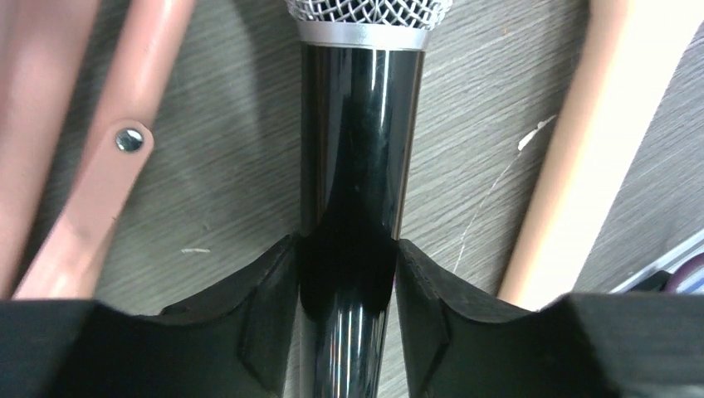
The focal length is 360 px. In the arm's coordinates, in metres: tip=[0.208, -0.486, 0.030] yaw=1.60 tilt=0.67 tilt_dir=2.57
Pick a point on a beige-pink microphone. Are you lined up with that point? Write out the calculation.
Beige-pink microphone: pixel (641, 31)
Going straight down, the gripper lands at: (345, 244)
Offset right in the image ≈ 0.121 m
Offset up in the image ≈ 0.085 m
Image right, in the arm's axes = (cos(yaw), sin(yaw)) = (cos(1.60), sin(1.60)) = (-0.029, 1.000)
Image up, in the arm's axes = (-sin(yaw), cos(yaw)) = (-1.000, -0.029)
Move = offset right × image right + offset up × image up = 0.121 × (-0.029, 1.000) + 0.085 × (-1.000, -0.029) = (-0.089, 0.119) m
Goal = tip + move = (0.208, -0.486) + (-0.089, 0.119) = (0.119, -0.367) m
Length of the move = √((-0.089)² + 0.119²) = 0.149 m
Lined up (within 0.02 m)? 0.149 ≥ 0.02, so no
